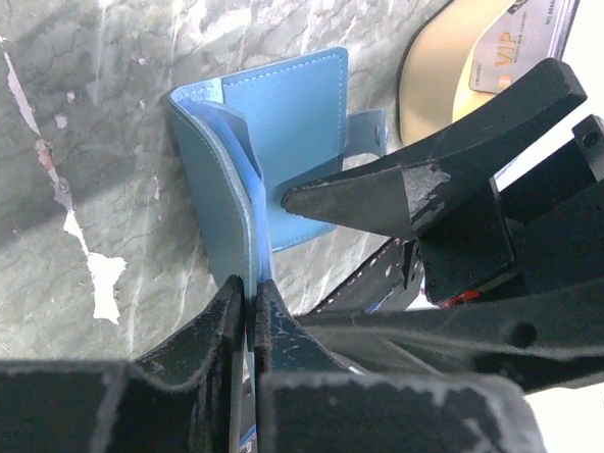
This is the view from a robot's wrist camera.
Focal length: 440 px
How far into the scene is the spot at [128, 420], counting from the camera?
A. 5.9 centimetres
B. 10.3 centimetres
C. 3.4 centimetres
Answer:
C
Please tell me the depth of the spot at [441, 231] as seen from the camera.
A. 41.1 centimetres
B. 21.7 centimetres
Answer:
B
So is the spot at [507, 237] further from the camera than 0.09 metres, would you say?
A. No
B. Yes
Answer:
B
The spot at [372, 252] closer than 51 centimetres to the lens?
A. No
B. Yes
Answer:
B
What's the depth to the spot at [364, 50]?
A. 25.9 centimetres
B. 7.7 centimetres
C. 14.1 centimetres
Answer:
A
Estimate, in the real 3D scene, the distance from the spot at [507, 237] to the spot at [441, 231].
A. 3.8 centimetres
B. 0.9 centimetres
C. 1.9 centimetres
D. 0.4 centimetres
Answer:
A
